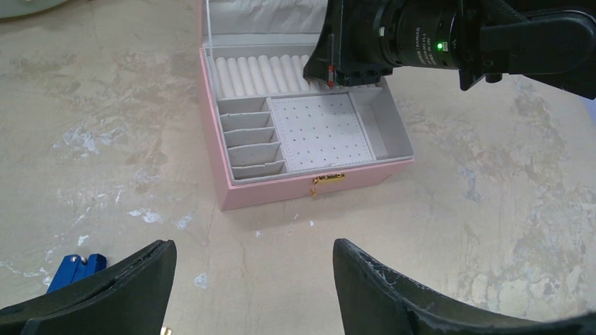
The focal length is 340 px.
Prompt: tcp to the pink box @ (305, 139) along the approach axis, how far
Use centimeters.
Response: About 21.3 centimeters.

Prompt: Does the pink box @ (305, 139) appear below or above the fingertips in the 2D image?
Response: Above.

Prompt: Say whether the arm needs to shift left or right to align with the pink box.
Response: Right.

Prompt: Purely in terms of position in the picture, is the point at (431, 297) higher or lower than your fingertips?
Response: Lower.

